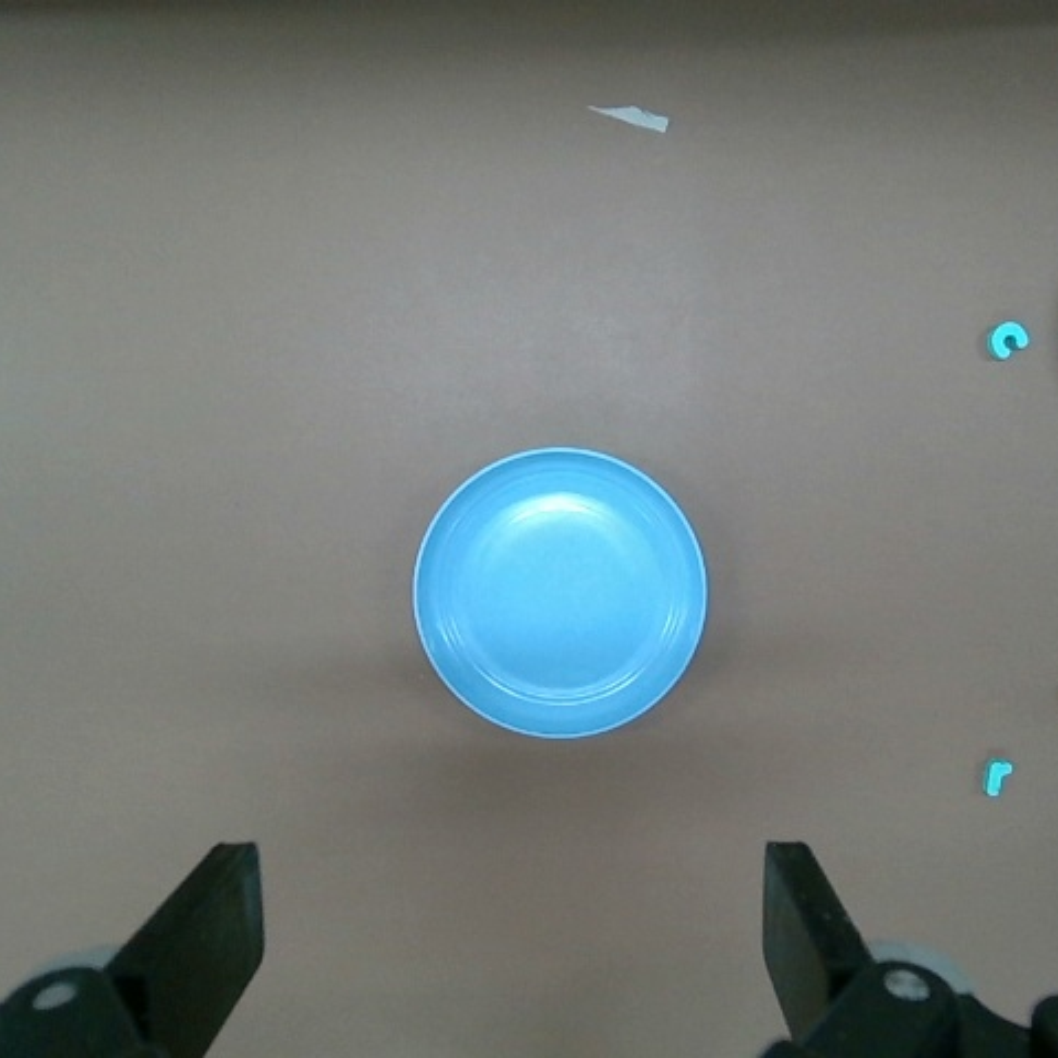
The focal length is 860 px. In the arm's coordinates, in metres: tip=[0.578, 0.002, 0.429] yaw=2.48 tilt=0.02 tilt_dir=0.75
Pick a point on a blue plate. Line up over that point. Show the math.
Blue plate: at (556, 589)
Spot straight below the gripper: (556, 564)
Offset right in the picture ≈ -0.001 m
Offset up in the picture ≈ -0.018 m
Picture right, in the arm's axes = (cos(yaw), sin(yaw)) = (cos(2.48), sin(2.48)) = (-0.789, 0.614)
Picture up, in the arm's axes = (-sin(yaw), cos(yaw)) = (-0.614, -0.789)
Move = offset right × picture right + offset up × picture up = -0.001 × (-0.789, 0.614) + (-0.018) × (-0.614, -0.789) = (0.012, 0.014) m
Goal = tip + move = (0.578, 0.002) + (0.012, 0.014) = (0.590, 0.016) m
Distance to move = √(0.012² + 0.014²) = 0.018 m
Lined up before moving (within 0.02 m)? 0.018 < 0.02, so yes
